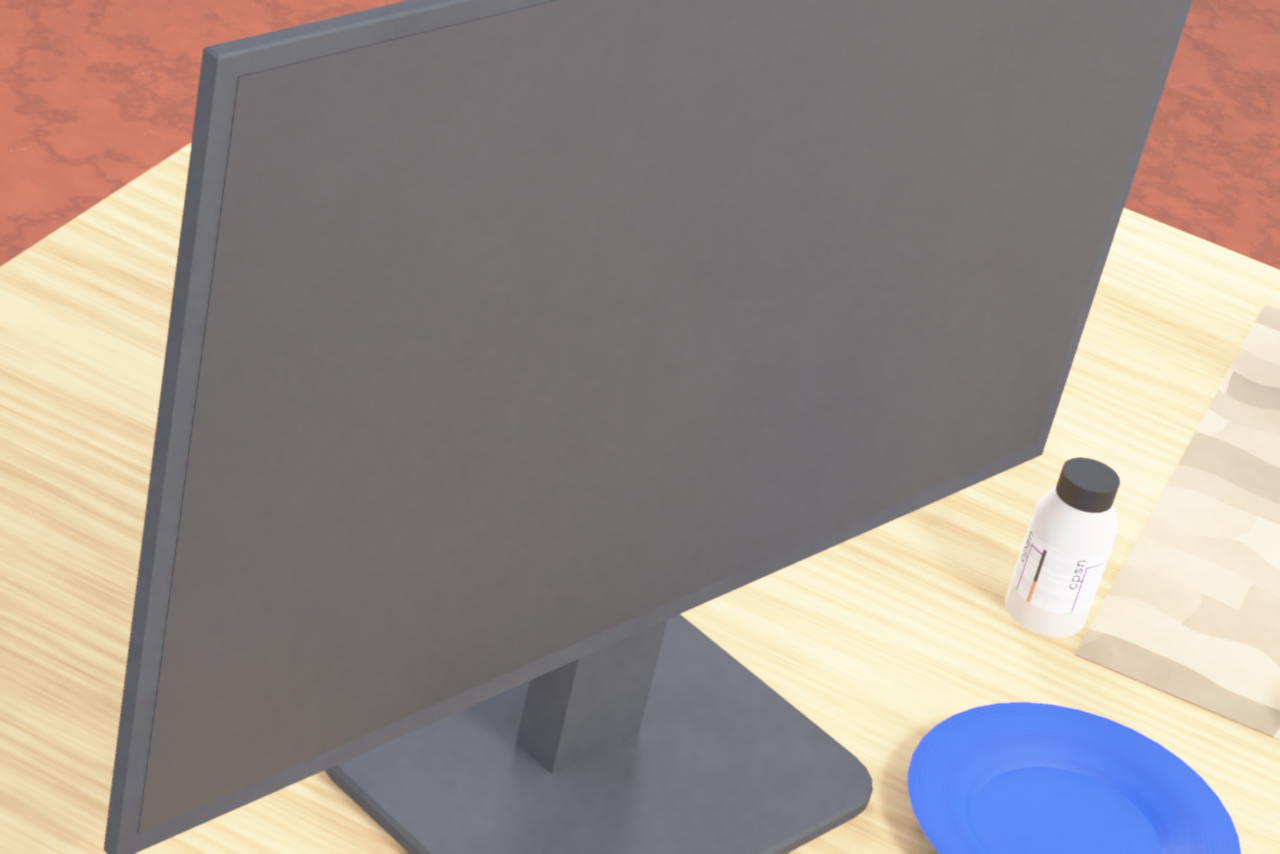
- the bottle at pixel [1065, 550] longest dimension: 0.09 m
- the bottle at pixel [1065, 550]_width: 0.04 m
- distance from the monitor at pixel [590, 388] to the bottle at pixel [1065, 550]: 0.40 m
